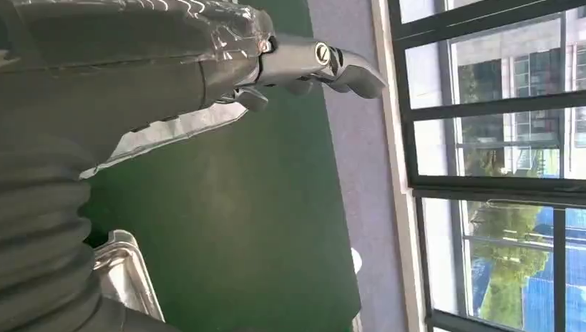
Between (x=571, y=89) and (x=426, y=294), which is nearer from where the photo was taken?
(x=571, y=89)

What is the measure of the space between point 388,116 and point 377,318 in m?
1.512

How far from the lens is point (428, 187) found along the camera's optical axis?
8.141 feet

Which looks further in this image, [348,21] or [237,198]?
[348,21]

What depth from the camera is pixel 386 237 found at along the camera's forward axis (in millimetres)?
2360

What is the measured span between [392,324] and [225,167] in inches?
99.97

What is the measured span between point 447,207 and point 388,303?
973 millimetres

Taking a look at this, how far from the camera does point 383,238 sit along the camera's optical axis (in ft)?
7.643

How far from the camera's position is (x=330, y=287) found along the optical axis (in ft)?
2.039

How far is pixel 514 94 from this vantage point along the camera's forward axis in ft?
6.734

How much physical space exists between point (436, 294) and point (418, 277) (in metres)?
0.385

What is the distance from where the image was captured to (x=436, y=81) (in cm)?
234.4

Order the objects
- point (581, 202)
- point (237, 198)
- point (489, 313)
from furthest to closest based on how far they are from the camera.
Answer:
1. point (489, 313)
2. point (581, 202)
3. point (237, 198)

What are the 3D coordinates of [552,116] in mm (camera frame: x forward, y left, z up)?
(1949, -1702, 322)

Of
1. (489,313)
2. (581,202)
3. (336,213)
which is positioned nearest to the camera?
(336,213)

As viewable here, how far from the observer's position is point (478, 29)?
6.818 ft

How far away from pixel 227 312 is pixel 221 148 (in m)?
0.227

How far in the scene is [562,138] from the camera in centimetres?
193.4

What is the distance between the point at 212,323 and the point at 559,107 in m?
2.446

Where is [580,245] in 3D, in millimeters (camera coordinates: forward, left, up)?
(2061, -2010, -558)

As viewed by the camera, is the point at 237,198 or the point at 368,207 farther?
the point at 368,207

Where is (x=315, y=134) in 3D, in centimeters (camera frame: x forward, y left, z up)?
(59.4, -4.5, 6.1)

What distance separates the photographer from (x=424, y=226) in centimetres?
266.2
